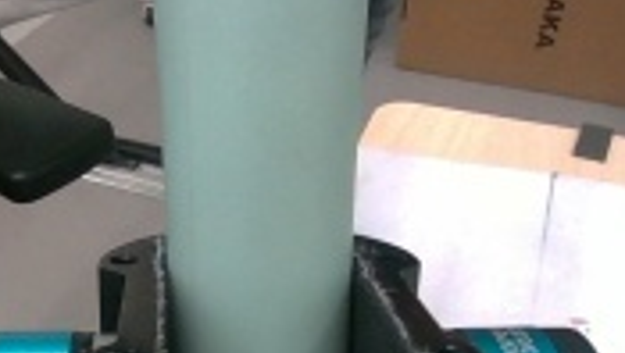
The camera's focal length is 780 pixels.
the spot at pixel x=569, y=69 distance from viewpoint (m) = 2.33
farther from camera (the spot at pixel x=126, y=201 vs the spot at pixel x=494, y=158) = spot at pixel x=126, y=201
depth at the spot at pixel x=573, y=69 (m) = 2.33
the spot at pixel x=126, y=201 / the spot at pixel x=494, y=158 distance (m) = 1.23
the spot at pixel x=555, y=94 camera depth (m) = 2.38
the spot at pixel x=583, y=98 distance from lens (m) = 2.37
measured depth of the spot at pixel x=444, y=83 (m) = 2.41
